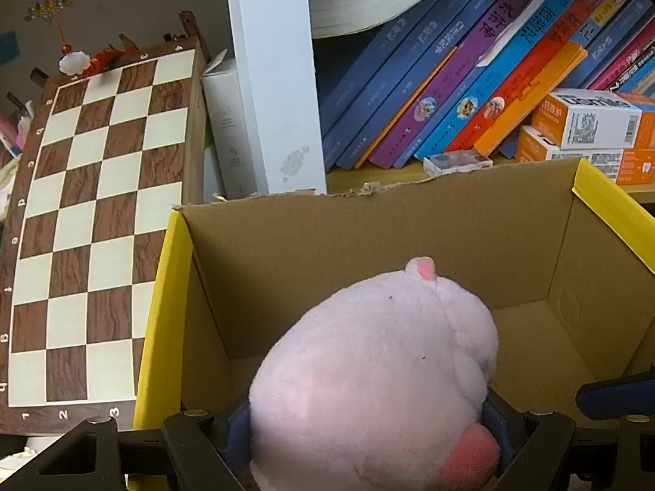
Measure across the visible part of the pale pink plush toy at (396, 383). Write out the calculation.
Actual size ~ 6.8 cm
Edge pixels: (251, 385), (486, 383)
Apparent size = sqrt((486 - 251)**2 + (385 - 383)**2) = 235 px
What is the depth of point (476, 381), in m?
0.13
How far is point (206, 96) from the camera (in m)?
0.31
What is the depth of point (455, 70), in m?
0.34
